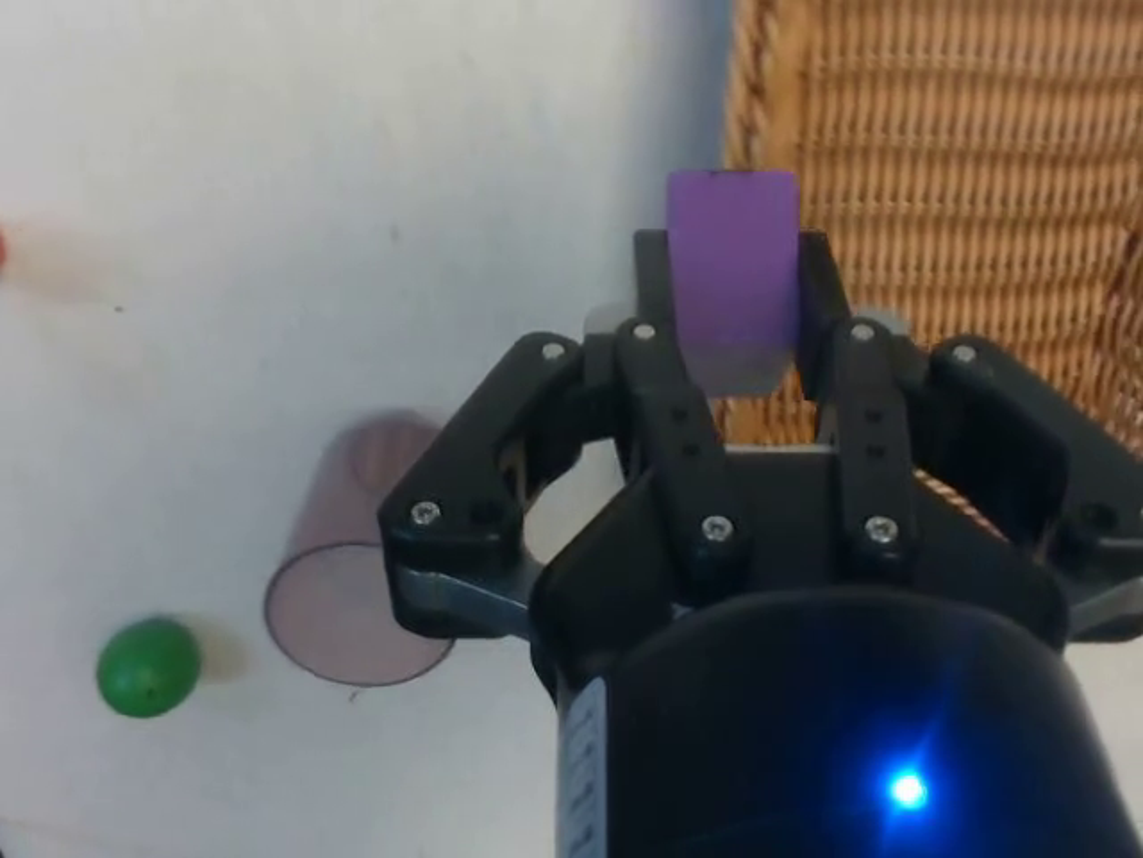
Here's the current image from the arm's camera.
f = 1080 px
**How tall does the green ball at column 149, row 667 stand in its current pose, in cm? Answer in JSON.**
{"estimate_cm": 3.9}

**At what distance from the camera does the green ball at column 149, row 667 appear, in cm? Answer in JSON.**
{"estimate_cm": 49.2}

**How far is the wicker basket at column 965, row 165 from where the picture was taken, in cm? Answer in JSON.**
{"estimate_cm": 38.1}

